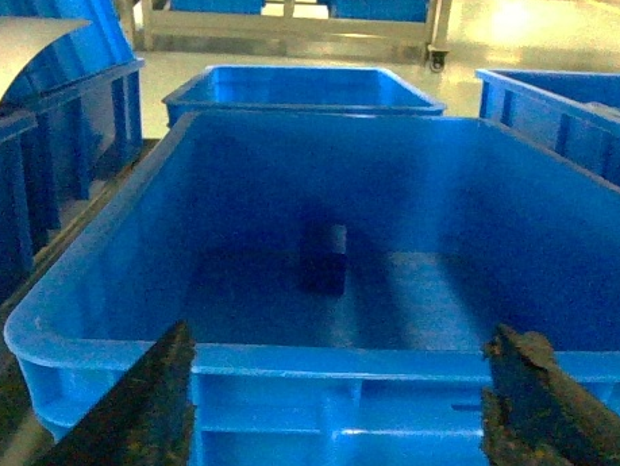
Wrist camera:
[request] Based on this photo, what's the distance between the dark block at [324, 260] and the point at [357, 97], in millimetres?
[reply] 566 millimetres
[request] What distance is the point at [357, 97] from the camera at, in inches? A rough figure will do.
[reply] 40 inches
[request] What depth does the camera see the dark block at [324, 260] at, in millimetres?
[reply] 528 millimetres
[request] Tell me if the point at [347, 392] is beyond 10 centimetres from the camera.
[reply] yes
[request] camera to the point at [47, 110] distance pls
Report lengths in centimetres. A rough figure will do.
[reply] 58 centimetres
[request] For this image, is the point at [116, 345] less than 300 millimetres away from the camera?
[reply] yes
